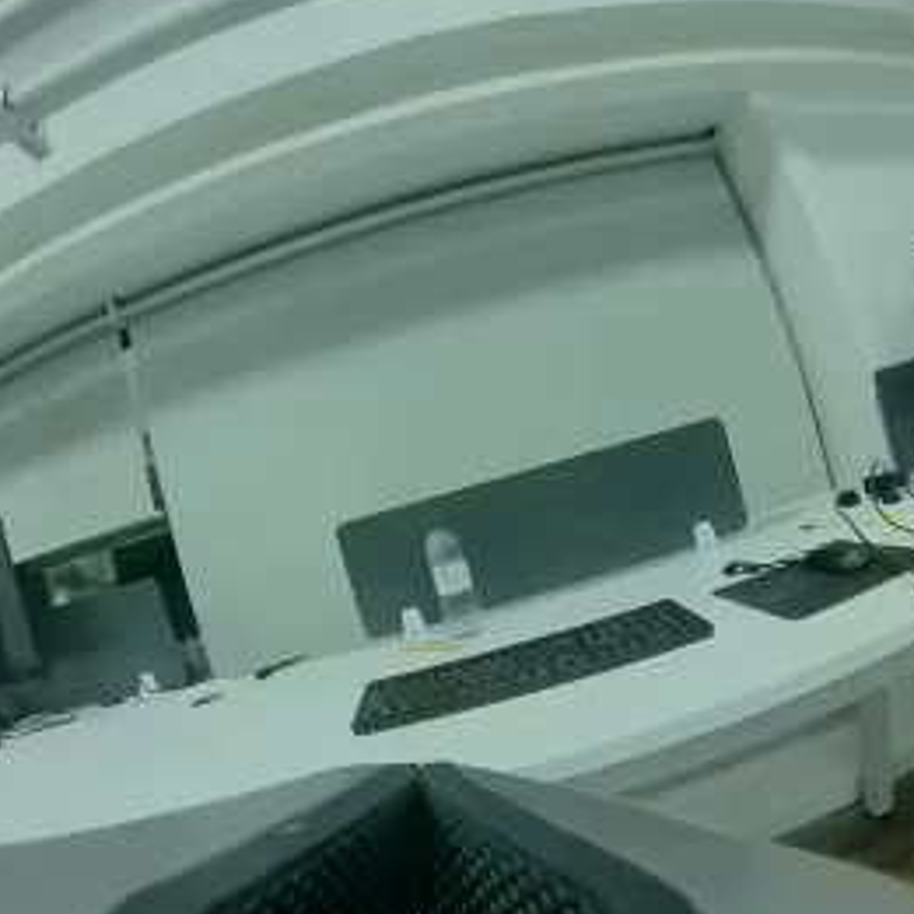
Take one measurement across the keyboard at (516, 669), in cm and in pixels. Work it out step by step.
Physical span ≈ 44.0 cm
Opposite edges: (355, 714), (703, 617)
Span in the image = √((703 − 355)² + (714 − 617)²) = 361 px
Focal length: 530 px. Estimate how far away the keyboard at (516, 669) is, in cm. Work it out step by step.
Distance = focal length × physical span ÷ span in the image = 530 × 44.0 ÷ 361 = 64.6 cm
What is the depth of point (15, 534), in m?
1.367
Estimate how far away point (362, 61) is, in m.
1.010
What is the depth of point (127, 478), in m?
1.343
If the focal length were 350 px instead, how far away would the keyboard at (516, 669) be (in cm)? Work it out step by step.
Distance = focal length × physical span ÷ span in the image = 350 × 44.0 ÷ 361 = 42.7 cm
